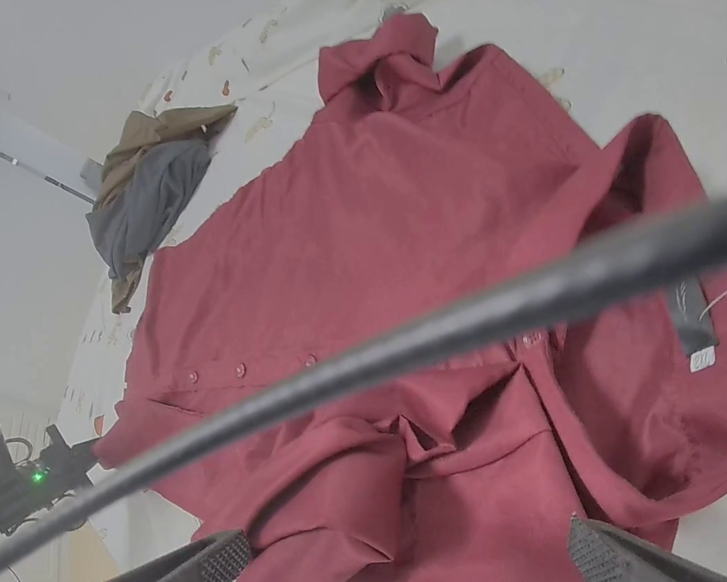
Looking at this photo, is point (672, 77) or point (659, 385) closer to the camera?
point (659, 385)

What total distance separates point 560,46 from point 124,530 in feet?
2.35

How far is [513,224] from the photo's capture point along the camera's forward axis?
7.35 inches

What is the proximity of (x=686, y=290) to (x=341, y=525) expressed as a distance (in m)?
0.16

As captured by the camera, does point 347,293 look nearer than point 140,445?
Yes

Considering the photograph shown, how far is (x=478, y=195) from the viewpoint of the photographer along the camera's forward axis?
0.21 m

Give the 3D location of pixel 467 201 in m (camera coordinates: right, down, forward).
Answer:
(0.062, -0.055, 0.214)

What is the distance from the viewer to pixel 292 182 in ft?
1.23

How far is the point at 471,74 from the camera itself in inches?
10.28

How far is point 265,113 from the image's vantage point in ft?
1.99

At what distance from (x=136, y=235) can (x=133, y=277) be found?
9.6 cm

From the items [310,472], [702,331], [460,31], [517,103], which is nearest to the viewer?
[702,331]

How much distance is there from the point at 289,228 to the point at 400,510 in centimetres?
26.7

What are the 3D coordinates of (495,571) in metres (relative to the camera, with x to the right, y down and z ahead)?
(0.051, 0.111, 0.111)

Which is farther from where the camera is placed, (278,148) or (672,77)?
(278,148)

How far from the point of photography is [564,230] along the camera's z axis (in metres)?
0.15

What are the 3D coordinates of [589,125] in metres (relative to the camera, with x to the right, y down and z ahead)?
(0.138, -0.110, 0.197)

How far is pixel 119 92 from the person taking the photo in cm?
139.3

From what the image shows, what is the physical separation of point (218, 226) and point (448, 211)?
34.9 centimetres

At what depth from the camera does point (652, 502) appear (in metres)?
0.09

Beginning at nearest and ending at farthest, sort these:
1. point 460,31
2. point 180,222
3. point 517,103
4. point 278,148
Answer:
point 517,103, point 460,31, point 278,148, point 180,222

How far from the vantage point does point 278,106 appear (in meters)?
0.58

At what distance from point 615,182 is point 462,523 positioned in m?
0.18
